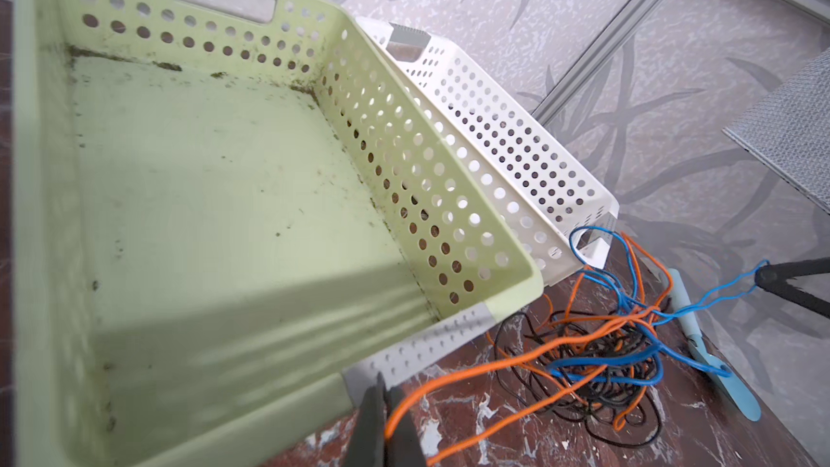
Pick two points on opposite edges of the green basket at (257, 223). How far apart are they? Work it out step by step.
Actual size: about 20.9 cm
Edges: (15, 221), (501, 221)
Apparent size = 501 - 15 = 486 px
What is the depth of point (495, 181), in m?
0.26
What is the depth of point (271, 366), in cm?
16.6
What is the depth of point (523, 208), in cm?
25.3
